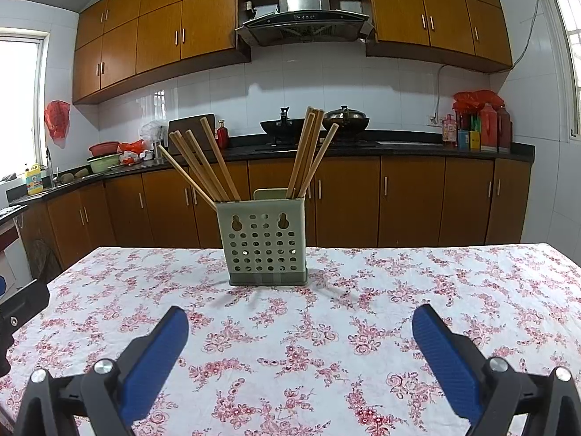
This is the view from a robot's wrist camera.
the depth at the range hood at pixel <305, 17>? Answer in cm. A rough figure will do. About 126cm.
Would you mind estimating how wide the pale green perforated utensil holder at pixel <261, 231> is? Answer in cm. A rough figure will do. Something like 13cm.
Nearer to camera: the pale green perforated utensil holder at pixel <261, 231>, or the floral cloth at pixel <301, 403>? The floral cloth is closest.
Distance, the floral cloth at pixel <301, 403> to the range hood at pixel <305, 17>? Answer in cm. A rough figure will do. Estimated: 180cm.
